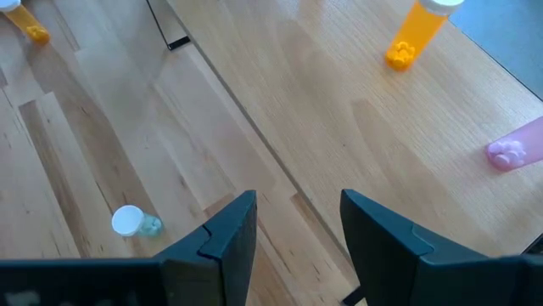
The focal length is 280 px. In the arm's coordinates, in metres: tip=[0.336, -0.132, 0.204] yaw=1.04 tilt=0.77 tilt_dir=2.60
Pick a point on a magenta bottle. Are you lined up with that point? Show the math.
Magenta bottle: at (519, 146)
Going straight down, the gripper lands at: (282, 246)
Gap right in the picture ≈ 0.150 m
Gap up in the picture ≈ 0.050 m
Picture right, in the arm's axes = (cos(yaw), sin(yaw)) = (cos(1.04), sin(1.04)) = (0.506, 0.862)
Picture up, in the arm's axes = (-sin(yaw), cos(yaw)) = (-0.862, 0.506)
Move = gap right × picture right + gap up × picture up = 0.150 × (0.506, 0.862) + 0.050 × (-0.862, 0.506) = (0.033, 0.155) m
New position = tip + move = (0.336, -0.132) + (0.033, 0.155) = (0.369, 0.023) m
Length of the move = √(0.033² + 0.155²) = 0.158 m
Lined up (within 0.02 m)? 0.158 ≥ 0.02, so no
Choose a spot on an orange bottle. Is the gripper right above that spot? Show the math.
Orange bottle: at (413, 30)
Going straight down, the gripper lands at: (282, 246)
Gap right in the picture ≈ 0.082 m
Gap up in the picture ≈ 0.125 m
Picture right, in the arm's axes = (cos(yaw), sin(yaw)) = (cos(1.04), sin(1.04)) = (0.506, 0.862)
Picture up, in the arm's axes = (-sin(yaw), cos(yaw)) = (-0.862, 0.506)
Move = gap right × picture right + gap up × picture up = 0.082 × (0.506, 0.862) + 0.125 × (-0.862, 0.506) = (-0.066, 0.134) m
New position = tip + move = (0.336, -0.132) + (-0.066, 0.134) = (0.270, 0.002) m
Length of the move = √((-0.066)² + 0.134²) = 0.149 m
Lined up (within 0.02 m)? 0.149 ≥ 0.02, so no
